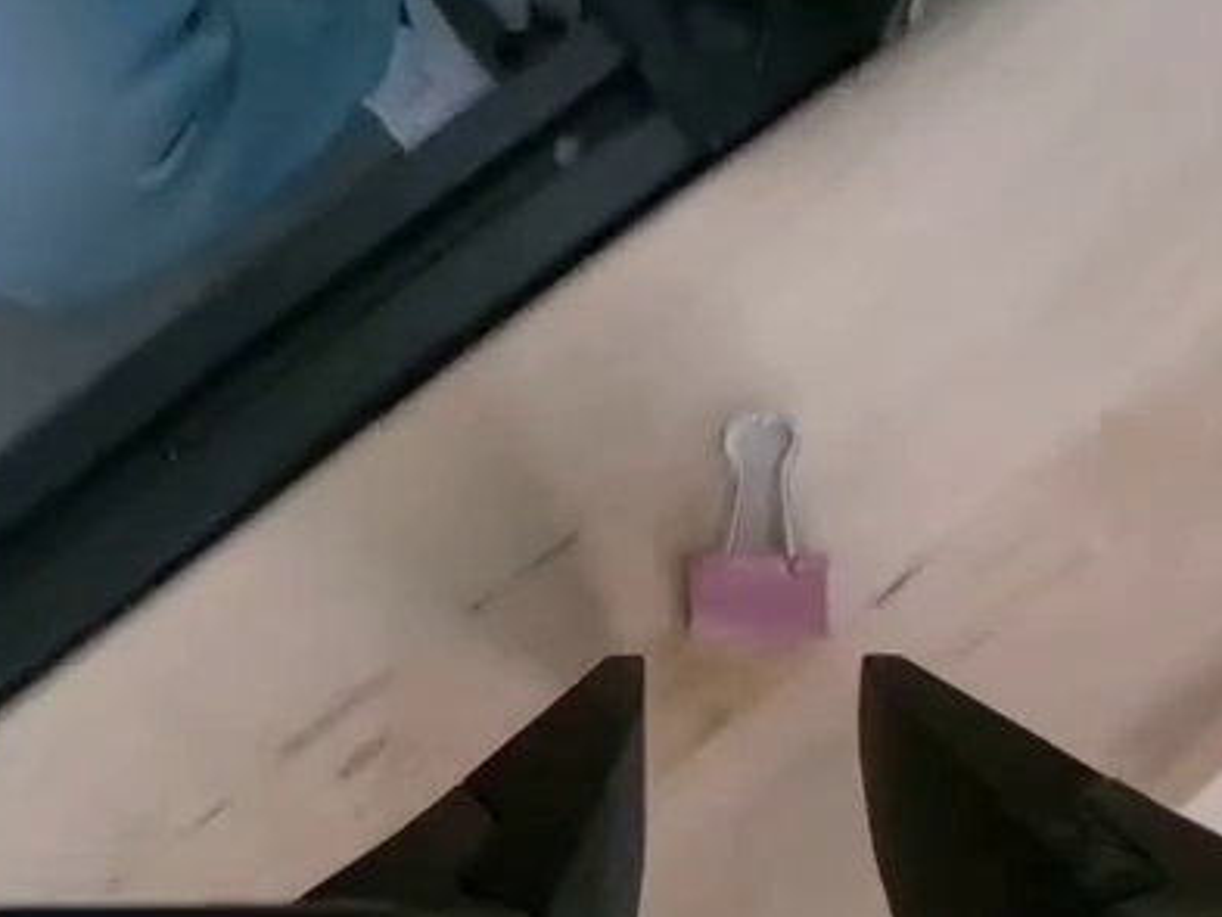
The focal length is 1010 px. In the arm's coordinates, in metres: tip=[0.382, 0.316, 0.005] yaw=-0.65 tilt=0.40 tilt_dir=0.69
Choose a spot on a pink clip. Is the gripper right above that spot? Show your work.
Pink clip: pixel (754, 573)
Spot straight below the gripper: (757, 687)
Error right in the picture ≈ -0.001 m
Error up in the picture ≈ 0.013 m
Picture right, in the arm's axes = (cos(yaw), sin(yaw)) = (cos(-0.65), sin(-0.65)) = (0.796, -0.605)
Picture up, in the arm's axes = (-sin(yaw), cos(yaw)) = (0.605, 0.796)
Move = error right * picture right + error up * picture up = -0.001 * (0.796, -0.605) + 0.013 * (0.605, 0.796) = (0.007, 0.011) m
Goal = tip + move = (0.382, 0.316) + (0.007, 0.011) = (0.389, 0.327) m
Length of the move = sqrt(0.007^2 + 0.011^2) = 0.013 m
Lined up (within 0.02 m)? 0.013 < 0.02, so yes
